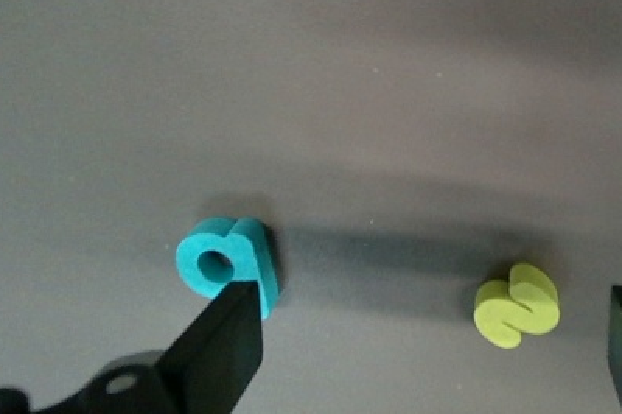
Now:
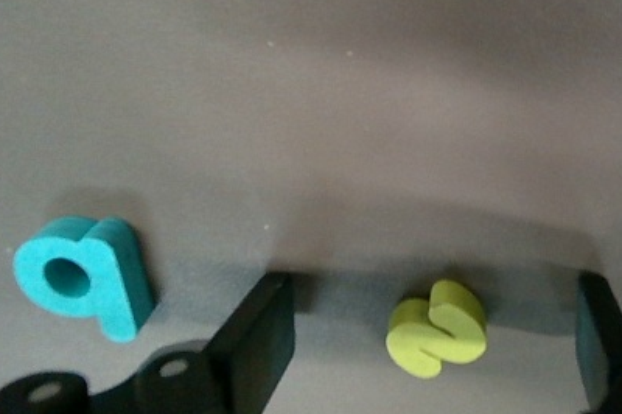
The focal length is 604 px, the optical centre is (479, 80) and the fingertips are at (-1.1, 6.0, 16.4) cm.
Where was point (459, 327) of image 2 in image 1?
[536, 302]
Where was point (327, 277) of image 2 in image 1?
[422, 262]
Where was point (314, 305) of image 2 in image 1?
[411, 287]
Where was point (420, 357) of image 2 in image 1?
[503, 329]
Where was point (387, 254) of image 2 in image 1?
[472, 240]
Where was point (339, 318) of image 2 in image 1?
[433, 298]
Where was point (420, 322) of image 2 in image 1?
[502, 299]
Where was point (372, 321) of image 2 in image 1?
[461, 299]
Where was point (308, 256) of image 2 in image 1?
[406, 244]
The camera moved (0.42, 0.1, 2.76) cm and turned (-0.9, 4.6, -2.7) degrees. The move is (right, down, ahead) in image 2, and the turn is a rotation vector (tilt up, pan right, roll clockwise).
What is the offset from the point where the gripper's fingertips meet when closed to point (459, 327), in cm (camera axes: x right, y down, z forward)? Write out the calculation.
Match in image 1: (536, 302)
Lens distortion: small
With the camera's turn undone = (536, 302) rotated by (0.9, -4.6, 2.7) degrees = (477, 292)
Parallax in y = 292 - 327 = -35 px
Pixels from centre = 292 - 80 = 212 px
Depth = (focal length × move down - pixels from centre × move ahead) / parallax = (604 × 0.1 - 212 × 2.76) / (-35) = (60.4 - 585.12) / (-35) = -524.72 / (-35) = 15.0 cm
Right of the camera = (x - centre x) × depth / focal length = (459 - 479) × 15.0 / 604 = -0.5 cm
Down from the camera = (y - centre y) × depth / focal length = (327 - 80) × 15.0 / 604 = 6.1 cm
From the fingertips = (right, down, depth) - fingertips = (-0.5, 6.1, 15.0) - (-1.1, 6.0, 16.4) = (0.6, 0.1, -1.4) cm
Between the fingers? yes
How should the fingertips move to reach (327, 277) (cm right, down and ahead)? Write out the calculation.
Match in image 1: (422, 262)
Lens distortion: small
With the camera's turn undone = (422, 262) rotated by (0.9, -4.6, 2.7) degrees = (365, 250)
Parallax in x = 365 - 327 = 38 px
Pixels from centre = 365 - 479 = -114 px
Depth = (focal length × move right - pixels from centre × move ahead) / parallax = (604 × 0.42 - (-114) × 2.76) / 38 = (253.68 - (-314.64)) / 38 = 568.32 / 38 = 15.0 cm
Right of the camera = (x - centre x) × depth / focal length = (327 - 479) × 15.0 / 604 = -3.8 cm
Down from the camera = (y - centre y) × depth / focal length = (277 - 80) × 15.0 / 604 = 4.9 cm
From the fingertips = (right, down, depth) - fingertips = (-3.8, 4.9, 15.0) - (-1.1, 6.0, 16.4) = (-2.7, -1.1, -1.4) cm
Between the fingers? maybe
